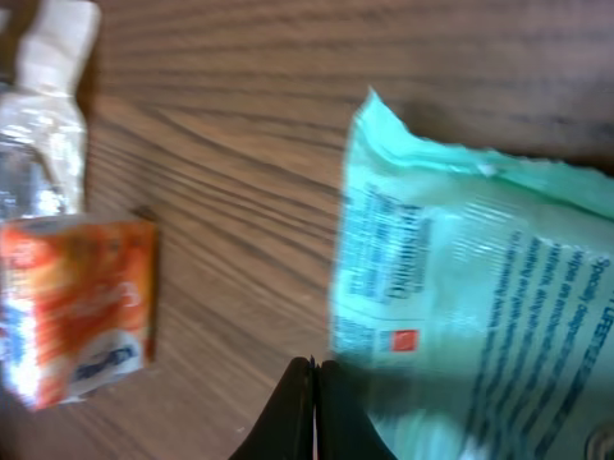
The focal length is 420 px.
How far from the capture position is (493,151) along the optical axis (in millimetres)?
95

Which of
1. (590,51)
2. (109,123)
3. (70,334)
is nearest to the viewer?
(590,51)

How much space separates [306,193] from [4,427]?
423mm

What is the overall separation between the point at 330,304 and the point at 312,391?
50 millimetres

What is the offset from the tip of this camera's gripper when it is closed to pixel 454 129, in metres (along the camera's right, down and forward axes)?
(0.034, -0.059, 0.005)

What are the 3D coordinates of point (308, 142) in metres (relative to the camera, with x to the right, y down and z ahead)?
(0.001, -0.027, 0.128)

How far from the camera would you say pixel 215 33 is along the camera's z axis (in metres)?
0.149

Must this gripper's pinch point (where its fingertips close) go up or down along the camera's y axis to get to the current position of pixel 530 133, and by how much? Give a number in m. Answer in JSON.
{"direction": "up", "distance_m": 0.056}

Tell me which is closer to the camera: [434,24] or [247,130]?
[434,24]

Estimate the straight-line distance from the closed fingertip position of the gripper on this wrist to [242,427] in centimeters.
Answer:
8.9

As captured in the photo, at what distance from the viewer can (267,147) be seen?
13.9 cm

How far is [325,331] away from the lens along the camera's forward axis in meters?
0.133

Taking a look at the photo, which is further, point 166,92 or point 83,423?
point 83,423

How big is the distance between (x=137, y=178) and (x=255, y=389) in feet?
0.355

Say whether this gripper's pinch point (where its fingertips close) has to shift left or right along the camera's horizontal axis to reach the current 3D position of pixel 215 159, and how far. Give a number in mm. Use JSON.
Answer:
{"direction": "left", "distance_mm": 37}

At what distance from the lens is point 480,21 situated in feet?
0.306

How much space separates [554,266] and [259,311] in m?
0.102

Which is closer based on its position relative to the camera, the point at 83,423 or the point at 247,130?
the point at 247,130

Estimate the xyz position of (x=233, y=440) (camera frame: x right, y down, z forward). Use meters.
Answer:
(-0.030, 0.087, 0.171)

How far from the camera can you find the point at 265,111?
13.8 centimetres

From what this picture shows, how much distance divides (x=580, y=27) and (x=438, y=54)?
3.0cm

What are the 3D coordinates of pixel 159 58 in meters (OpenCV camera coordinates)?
(-0.060, -0.071, 0.171)

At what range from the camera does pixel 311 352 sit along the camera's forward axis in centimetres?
13.8

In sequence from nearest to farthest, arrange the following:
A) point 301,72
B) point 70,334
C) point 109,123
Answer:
point 301,72
point 70,334
point 109,123

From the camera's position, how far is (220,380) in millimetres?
172

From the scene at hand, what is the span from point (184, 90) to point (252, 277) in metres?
0.078

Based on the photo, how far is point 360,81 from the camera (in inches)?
4.52
